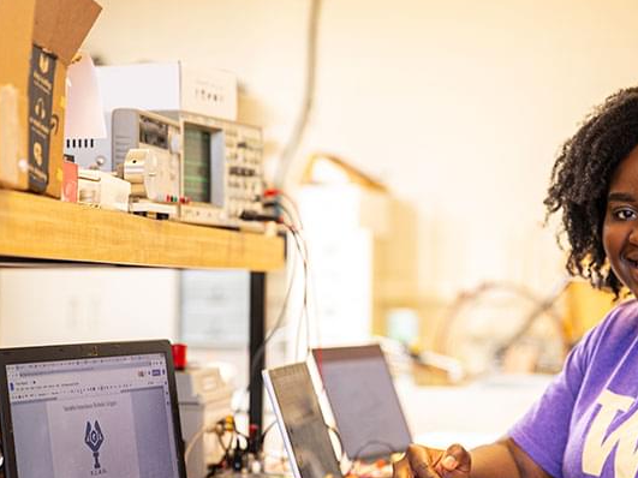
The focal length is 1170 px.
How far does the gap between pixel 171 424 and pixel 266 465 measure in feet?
2.43

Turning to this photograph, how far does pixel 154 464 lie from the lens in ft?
5.15

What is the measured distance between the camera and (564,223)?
80.6 inches

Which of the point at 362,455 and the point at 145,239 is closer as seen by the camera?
the point at 145,239

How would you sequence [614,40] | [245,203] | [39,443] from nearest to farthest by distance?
[39,443], [245,203], [614,40]

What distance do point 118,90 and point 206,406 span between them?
1.95 feet

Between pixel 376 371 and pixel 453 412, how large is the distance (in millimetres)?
1050

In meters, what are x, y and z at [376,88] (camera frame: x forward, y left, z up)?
(5.42, -0.27, 0.70)

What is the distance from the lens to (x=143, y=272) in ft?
17.5

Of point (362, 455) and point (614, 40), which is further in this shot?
point (614, 40)

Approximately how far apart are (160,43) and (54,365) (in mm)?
4253

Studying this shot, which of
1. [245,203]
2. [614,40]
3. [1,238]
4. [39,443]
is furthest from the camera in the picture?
[614,40]

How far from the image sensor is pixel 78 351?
4.86 feet

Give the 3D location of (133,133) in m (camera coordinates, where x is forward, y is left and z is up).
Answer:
(1.81, 0.28, 0.16)

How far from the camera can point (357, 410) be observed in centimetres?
246

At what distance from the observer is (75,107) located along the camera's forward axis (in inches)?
61.8

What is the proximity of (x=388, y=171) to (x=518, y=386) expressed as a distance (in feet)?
4.90

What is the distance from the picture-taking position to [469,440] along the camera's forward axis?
2.86 m

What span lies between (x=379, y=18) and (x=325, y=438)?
368 centimetres

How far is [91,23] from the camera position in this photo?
1.39m

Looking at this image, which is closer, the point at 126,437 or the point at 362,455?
the point at 126,437

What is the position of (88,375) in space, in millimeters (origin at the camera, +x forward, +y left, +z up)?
(1481, 292, -173)

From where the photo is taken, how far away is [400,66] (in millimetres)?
5404
